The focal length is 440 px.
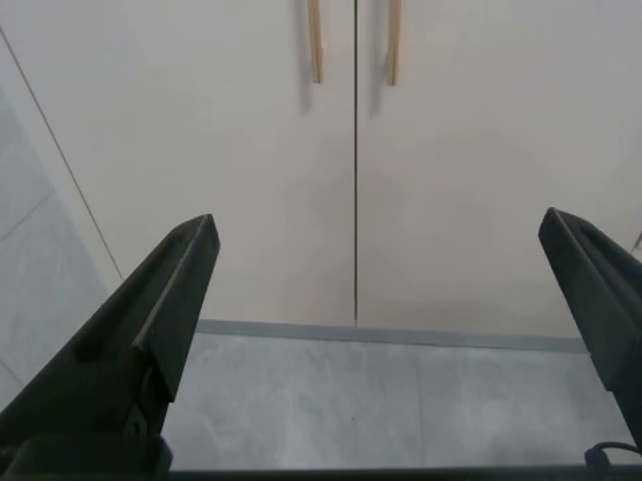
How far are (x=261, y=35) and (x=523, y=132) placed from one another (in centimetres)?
31.3

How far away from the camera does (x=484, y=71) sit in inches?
17.79

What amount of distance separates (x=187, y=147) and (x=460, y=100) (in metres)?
0.34

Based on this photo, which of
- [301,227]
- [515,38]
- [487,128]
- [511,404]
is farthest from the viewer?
[511,404]

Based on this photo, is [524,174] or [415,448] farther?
[415,448]

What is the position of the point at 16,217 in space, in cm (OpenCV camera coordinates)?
(-39.0, -3.0, 57.5)

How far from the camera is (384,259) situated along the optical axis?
2.121 ft

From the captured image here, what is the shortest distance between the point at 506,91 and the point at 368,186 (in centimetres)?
19.8

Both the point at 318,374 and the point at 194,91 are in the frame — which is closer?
the point at 194,91

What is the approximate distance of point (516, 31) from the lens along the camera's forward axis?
42.2cm

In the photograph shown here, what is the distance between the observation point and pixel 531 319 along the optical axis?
0.69m

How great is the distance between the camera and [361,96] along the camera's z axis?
489 millimetres

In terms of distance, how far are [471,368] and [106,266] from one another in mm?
664

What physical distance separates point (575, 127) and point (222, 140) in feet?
1.38

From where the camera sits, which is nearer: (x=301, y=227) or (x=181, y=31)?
(x=181, y=31)

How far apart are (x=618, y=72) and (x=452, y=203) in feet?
0.76

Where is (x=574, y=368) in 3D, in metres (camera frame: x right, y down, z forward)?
(0.473, 0.239, 0.768)

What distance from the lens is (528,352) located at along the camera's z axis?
31.42 inches

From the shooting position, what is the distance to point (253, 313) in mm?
760

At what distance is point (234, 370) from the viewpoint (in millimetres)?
818

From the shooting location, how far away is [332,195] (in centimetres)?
58.2

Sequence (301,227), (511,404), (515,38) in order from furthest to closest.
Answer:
(511,404), (301,227), (515,38)

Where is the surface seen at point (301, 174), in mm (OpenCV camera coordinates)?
(-24, -86, 566)
